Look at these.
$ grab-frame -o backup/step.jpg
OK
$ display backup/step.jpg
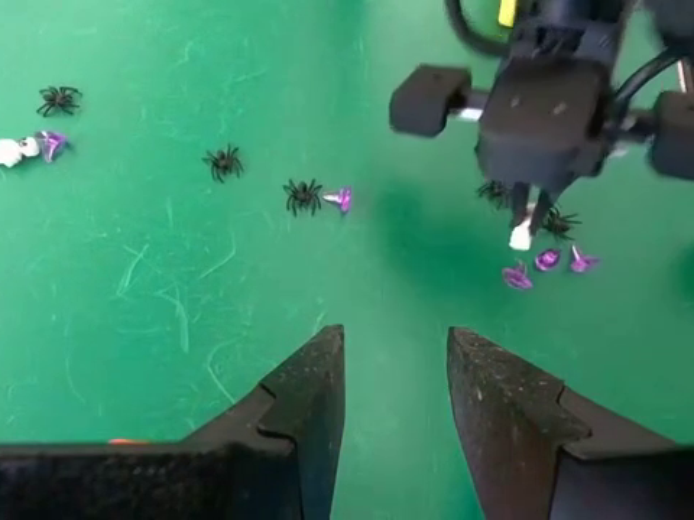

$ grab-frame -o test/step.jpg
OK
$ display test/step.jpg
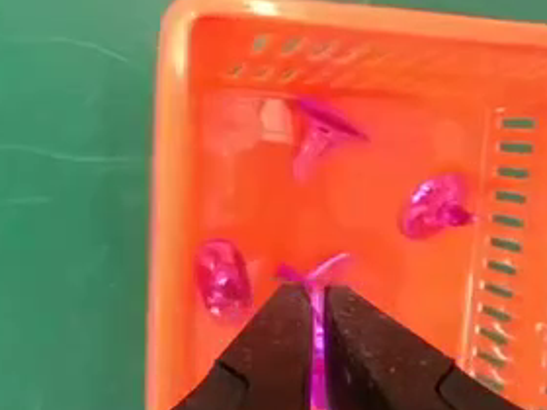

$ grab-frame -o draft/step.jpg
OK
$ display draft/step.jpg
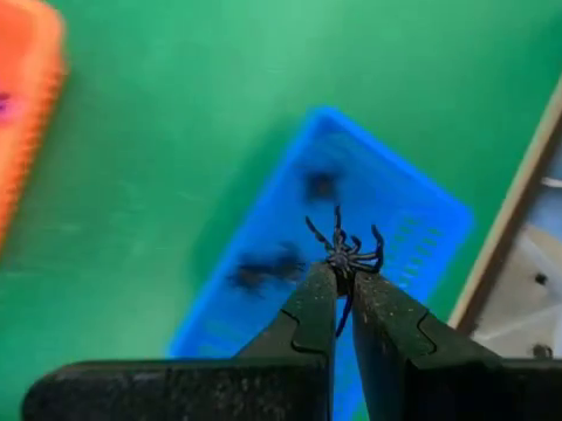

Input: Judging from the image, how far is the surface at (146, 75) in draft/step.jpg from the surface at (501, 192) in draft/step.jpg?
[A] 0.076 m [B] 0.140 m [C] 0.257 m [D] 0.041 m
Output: C
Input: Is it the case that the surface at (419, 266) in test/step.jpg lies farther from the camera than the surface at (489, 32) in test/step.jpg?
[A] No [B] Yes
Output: B
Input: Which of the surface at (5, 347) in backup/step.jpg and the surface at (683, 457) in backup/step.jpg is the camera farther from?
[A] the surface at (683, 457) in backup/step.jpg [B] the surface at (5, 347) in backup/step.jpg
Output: B
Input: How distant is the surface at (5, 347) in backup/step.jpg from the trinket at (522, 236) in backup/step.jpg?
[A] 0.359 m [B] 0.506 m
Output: A
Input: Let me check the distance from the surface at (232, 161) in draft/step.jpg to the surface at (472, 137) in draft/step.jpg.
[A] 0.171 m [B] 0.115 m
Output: A
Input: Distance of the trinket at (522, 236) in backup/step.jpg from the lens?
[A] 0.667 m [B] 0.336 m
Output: B
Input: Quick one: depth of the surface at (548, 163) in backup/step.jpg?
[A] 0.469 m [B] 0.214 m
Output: B
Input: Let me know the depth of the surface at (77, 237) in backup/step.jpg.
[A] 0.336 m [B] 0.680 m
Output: A
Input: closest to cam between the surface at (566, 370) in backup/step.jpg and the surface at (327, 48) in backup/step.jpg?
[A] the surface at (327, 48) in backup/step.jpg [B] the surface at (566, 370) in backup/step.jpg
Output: B
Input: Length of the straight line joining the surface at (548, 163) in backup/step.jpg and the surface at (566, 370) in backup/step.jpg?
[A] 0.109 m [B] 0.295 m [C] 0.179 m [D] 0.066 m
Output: C
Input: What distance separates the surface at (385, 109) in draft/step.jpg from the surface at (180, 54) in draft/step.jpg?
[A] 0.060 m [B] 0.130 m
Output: B
